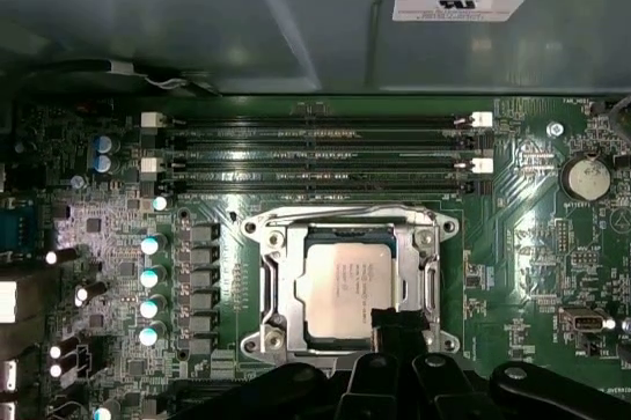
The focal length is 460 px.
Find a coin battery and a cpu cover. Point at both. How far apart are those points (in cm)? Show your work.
Coin battery: pixel (584, 176), depth ≈ 21.5 cm
Cpu cover: pixel (277, 256), depth ≈ 21.4 cm
Difference in the image plane ≈ 14.9 cm
Depth difference = 21.5 - 21.4 = 0.1 cm
Distance = √(difference in the image plane² + depth difference²) = √(14.9² + 0.1²) = 14.9 cm
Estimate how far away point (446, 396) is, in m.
0.095
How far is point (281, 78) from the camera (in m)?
0.202
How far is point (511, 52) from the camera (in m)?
0.152
